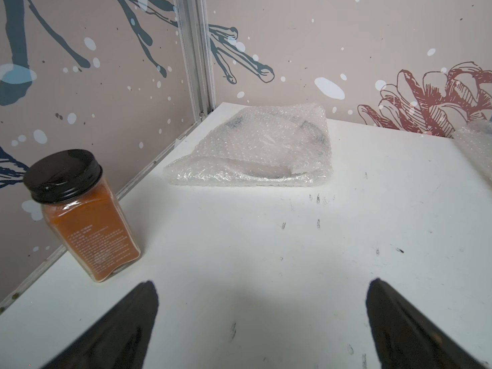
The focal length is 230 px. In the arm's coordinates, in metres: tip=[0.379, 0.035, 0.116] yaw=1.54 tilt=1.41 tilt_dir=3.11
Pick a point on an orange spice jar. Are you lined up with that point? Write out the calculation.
Orange spice jar: at (80, 211)
Going straight down, the gripper lands: below the image
Error right in the image ≈ -0.131 m
Error up in the image ≈ 0.067 m
Image right, in the arm's axes = (cos(yaw), sin(yaw)) = (cos(1.54), sin(1.54)) = (0.031, 1.000)
Image up, in the arm's axes = (-sin(yaw), cos(yaw)) = (-1.000, 0.031)
Move = error right * image right + error up * image up = -0.131 * (0.031, 1.000) + 0.067 * (-1.000, 0.031) = (-0.071, -0.129) m
New position = tip + move = (0.379, 0.035) + (-0.071, -0.129) = (0.308, -0.094) m
Length of the move = sqrt((-0.071)^2 + (-0.129)^2) = 0.147 m
Lined up (within 0.02 m)? 0.147 >= 0.02, so no
